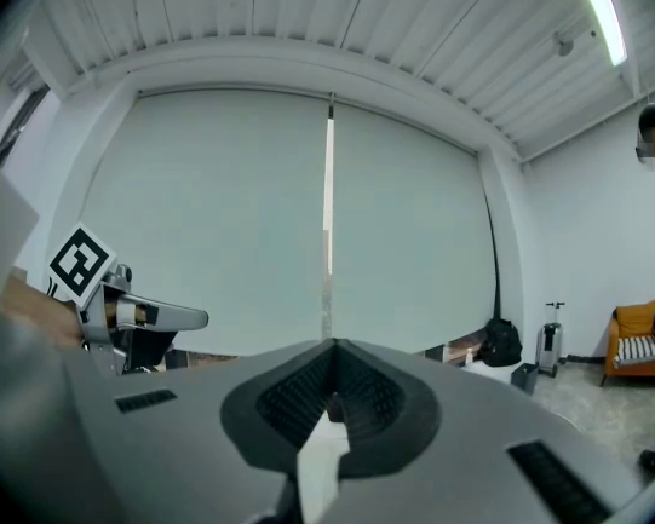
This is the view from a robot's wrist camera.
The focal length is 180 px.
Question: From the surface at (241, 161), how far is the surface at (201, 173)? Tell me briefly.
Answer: The real-world distance between the surface at (241, 161) and the surface at (201, 173) is approximately 24.2 cm.

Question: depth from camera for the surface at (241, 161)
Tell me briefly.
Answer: The range from the camera to the surface at (241, 161) is 92.7 cm.

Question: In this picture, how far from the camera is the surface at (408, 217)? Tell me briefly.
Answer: The camera is separated from the surface at (408, 217) by 114.5 cm.

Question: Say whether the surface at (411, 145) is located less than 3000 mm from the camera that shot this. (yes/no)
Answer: yes

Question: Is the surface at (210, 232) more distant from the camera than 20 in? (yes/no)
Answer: yes

